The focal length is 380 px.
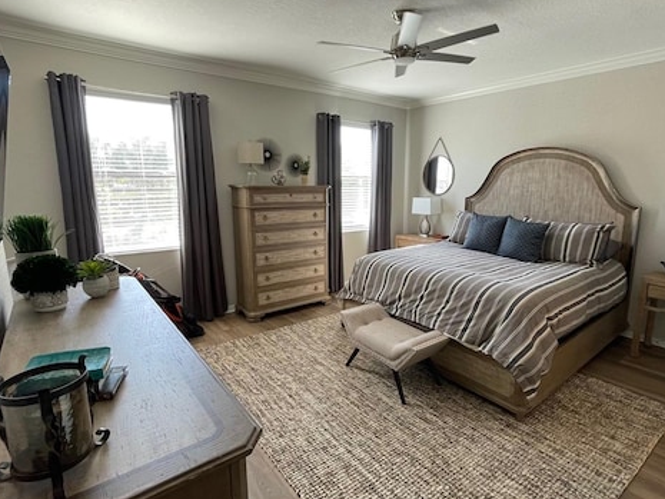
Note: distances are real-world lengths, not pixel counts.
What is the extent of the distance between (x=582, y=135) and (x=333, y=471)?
368 centimetres

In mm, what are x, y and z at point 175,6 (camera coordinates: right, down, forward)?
(-988, -1557, 2537)

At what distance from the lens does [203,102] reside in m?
3.69

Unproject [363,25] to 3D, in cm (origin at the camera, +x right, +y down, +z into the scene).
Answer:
(24, -159, 266)

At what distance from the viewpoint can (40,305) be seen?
5.55 feet

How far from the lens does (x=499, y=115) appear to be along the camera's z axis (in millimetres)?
4170

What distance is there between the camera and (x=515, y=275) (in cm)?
272

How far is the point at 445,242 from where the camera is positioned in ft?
13.6

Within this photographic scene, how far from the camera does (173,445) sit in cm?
87

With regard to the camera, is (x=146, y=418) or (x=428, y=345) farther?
(x=428, y=345)

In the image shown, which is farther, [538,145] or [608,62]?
[538,145]

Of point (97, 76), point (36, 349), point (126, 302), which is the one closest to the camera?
point (36, 349)

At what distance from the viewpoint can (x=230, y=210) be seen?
13.5ft

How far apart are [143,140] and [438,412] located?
3391mm

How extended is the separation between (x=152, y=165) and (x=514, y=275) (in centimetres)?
334

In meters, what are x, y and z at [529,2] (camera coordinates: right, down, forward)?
(1.22, -1.53, 2.20)

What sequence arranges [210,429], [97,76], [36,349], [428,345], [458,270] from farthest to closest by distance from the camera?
1. [97,76]
2. [458,270]
3. [428,345]
4. [36,349]
5. [210,429]

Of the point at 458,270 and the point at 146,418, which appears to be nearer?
the point at 146,418

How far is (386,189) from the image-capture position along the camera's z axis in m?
5.11

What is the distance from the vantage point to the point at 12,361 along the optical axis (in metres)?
1.29

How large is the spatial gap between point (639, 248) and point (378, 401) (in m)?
2.78

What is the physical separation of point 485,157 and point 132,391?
4.35 m

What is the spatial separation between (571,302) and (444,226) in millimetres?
2625
